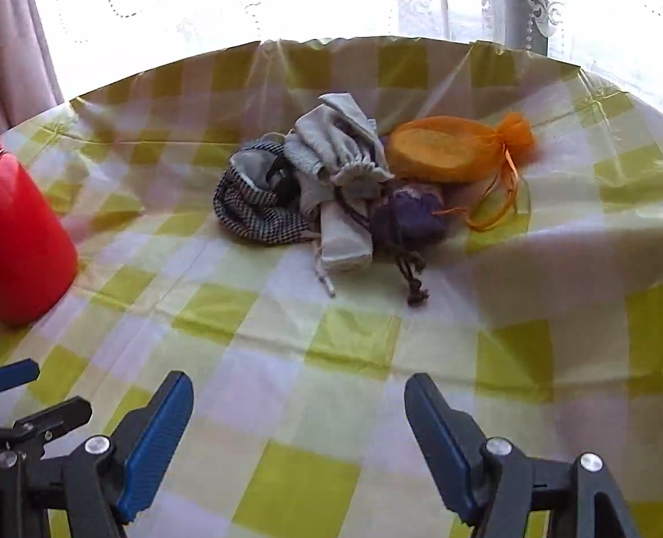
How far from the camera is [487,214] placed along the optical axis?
0.25 meters

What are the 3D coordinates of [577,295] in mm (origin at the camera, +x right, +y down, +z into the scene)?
(148, 14, 170)

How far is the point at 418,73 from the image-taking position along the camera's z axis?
13.47 inches

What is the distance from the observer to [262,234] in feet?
1.04

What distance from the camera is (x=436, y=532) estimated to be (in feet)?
0.45

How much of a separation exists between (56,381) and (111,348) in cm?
6.3

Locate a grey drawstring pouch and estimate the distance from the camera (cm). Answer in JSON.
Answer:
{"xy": [340, 156], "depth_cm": 28.1}

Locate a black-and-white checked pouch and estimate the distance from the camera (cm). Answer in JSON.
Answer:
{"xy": [261, 212], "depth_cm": 32.9}

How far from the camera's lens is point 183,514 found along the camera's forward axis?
0.15 m

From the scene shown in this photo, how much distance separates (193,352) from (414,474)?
0.565 ft

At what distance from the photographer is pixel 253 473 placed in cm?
16.9

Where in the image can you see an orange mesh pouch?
[454,150]

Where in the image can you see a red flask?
(0, 218)

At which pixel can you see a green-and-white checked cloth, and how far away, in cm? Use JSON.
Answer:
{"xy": [352, 354], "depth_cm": 22.7}

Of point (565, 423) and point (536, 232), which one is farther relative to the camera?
point (536, 232)

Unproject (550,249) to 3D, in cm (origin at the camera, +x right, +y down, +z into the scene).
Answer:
(13.8, -1.3, 18.7)

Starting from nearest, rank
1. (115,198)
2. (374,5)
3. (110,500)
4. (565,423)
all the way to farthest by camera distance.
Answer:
(110,500)
(565,423)
(374,5)
(115,198)

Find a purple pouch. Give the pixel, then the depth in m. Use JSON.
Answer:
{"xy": [408, 212], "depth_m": 0.278}

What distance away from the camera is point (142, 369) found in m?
0.23

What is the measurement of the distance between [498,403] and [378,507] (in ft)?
0.32

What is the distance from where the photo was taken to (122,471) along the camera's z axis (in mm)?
59

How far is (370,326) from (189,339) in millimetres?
136

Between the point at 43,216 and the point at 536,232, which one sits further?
the point at 43,216
